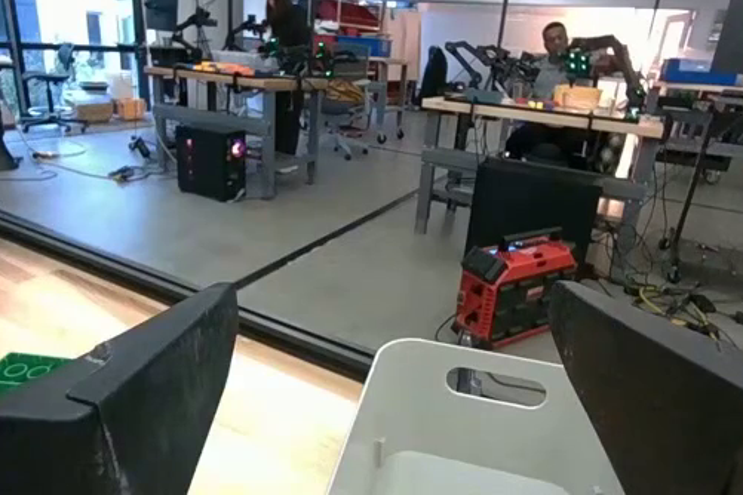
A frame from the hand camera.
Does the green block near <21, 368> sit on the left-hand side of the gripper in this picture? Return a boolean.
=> true
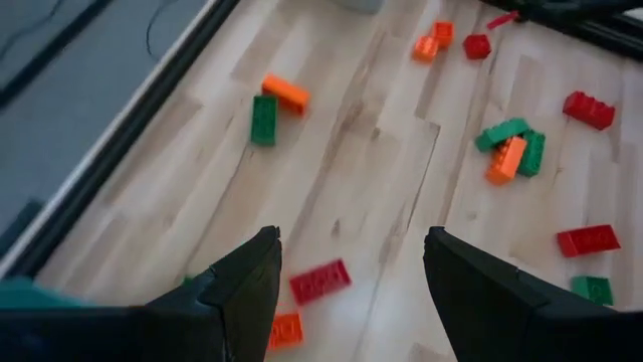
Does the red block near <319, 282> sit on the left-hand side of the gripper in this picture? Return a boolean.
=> true
